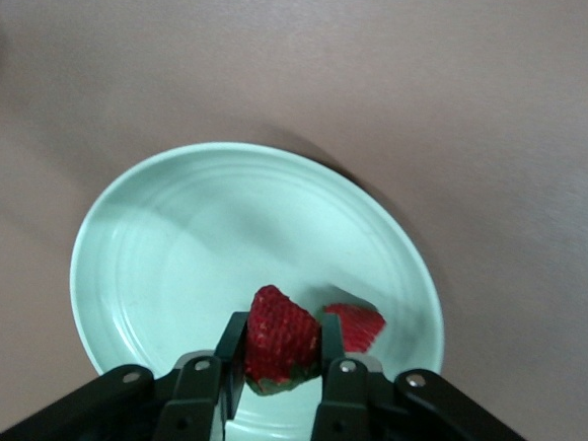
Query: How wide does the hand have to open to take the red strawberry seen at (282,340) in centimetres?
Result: 2.6 centimeters
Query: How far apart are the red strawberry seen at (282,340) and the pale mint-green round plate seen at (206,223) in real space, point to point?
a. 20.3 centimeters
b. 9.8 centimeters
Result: b. 9.8 centimeters
